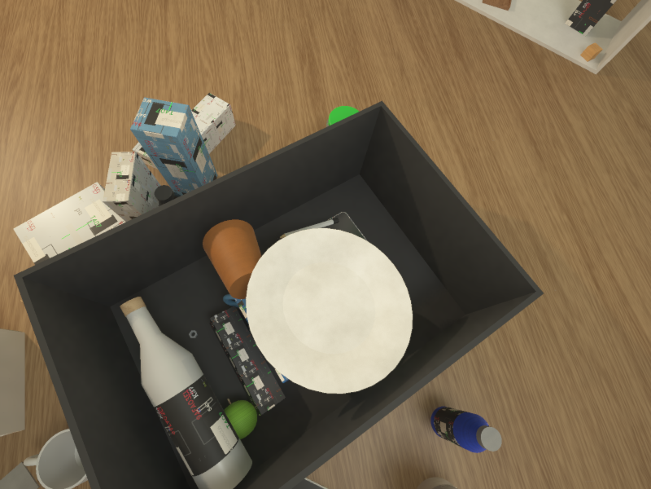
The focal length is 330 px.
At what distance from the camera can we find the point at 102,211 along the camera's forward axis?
674 mm

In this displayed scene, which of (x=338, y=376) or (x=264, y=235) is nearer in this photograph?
(x=338, y=376)

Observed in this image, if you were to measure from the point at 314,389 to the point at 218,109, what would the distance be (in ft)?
2.011

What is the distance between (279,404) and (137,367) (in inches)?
10.41

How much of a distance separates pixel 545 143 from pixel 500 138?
119 millimetres

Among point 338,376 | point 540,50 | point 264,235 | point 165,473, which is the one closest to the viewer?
point 338,376

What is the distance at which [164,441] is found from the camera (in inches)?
21.71

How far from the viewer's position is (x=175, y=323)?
633 mm

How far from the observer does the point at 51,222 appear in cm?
65.8

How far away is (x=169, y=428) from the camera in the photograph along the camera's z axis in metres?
0.463

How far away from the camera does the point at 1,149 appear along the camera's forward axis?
735 mm

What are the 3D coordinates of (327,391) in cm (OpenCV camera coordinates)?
(0.3, 18.6, 42.3)

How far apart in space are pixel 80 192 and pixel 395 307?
0.665m

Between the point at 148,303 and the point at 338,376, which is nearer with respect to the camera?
the point at 338,376

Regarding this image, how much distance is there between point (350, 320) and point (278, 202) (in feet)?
0.957

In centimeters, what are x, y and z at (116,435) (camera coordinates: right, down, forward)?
(-27.4, 25.1, 43.9)

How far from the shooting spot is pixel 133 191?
55.2cm

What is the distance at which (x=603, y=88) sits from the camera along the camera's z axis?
947 millimetres

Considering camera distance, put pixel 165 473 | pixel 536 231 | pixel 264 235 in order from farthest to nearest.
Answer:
pixel 536 231 → pixel 264 235 → pixel 165 473

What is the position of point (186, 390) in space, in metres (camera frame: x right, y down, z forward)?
(-0.195, 0.206, 0.470)

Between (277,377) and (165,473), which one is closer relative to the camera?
(165,473)

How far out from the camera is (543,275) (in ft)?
2.398

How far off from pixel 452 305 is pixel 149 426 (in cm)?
58.8
